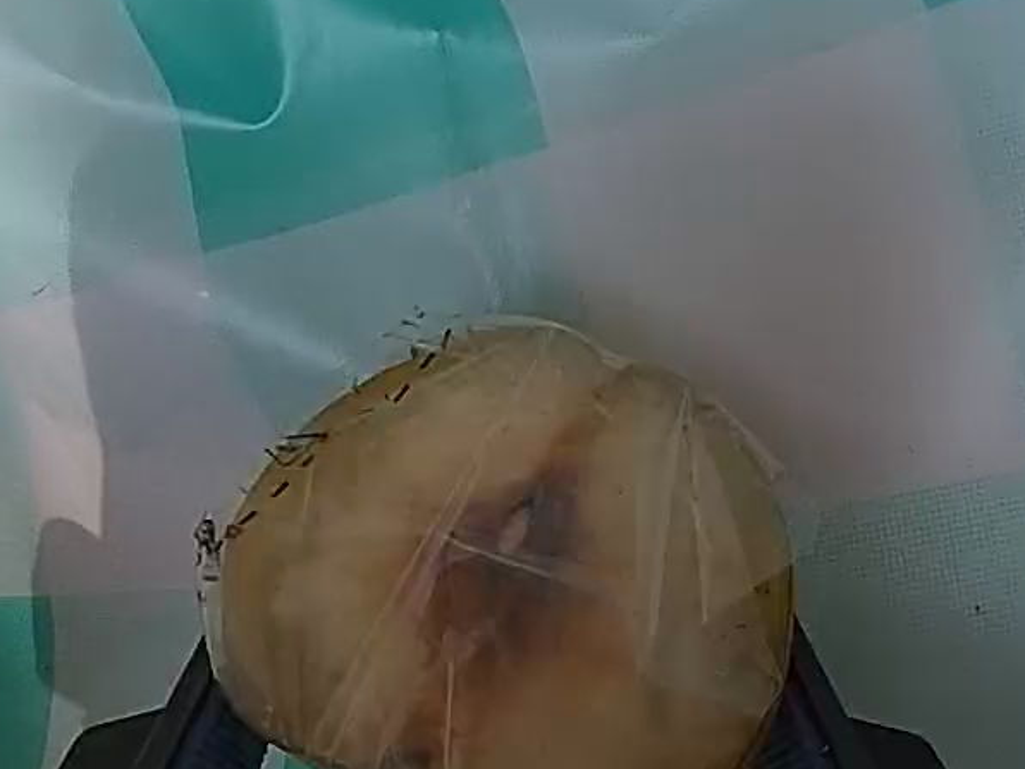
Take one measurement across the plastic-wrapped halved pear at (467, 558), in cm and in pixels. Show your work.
Real size ≈ 6.1 cm
Endpoints: (271, 460), (771, 710)
Size in pixels = √((771 − 271)² + (710 − 460)²) = 559 px
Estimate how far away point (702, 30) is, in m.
0.136
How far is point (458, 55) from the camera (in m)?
0.149
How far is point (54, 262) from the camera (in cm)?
17.1
